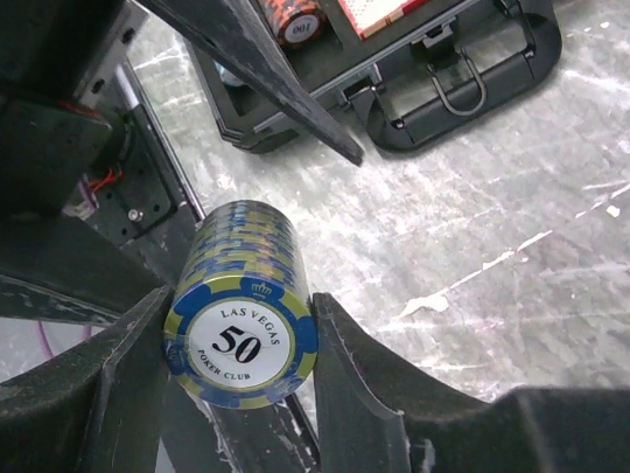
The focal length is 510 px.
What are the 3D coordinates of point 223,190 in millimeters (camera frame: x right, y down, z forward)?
(-81, -40, 437)

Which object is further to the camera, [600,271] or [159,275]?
[159,275]

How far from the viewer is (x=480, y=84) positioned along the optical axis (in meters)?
0.357

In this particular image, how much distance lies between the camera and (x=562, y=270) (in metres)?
0.352

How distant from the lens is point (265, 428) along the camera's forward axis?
0.398 meters

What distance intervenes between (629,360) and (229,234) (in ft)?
0.982

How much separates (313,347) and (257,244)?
0.032 meters

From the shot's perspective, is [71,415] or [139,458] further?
[139,458]

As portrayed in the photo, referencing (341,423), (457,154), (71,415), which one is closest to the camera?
(71,415)

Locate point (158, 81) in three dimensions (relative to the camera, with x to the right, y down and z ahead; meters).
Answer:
(-0.151, -0.149, 0.473)

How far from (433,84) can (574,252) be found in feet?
0.484

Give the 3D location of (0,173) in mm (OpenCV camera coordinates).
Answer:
(-96, -19, 144)

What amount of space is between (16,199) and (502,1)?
31.4 cm

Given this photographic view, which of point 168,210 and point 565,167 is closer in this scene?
point 565,167

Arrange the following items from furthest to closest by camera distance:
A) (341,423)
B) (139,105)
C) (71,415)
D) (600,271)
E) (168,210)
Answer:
(139,105) > (168,210) > (600,271) > (341,423) > (71,415)

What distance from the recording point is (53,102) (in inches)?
5.92

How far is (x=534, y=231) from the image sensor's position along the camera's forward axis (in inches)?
14.16

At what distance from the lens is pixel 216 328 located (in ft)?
0.411

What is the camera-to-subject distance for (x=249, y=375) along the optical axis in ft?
0.428

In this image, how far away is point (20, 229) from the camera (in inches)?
5.87

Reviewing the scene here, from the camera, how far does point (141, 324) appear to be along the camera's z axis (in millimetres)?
109

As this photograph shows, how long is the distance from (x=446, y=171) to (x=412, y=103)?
5.5cm

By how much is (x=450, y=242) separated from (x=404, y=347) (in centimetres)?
8.3
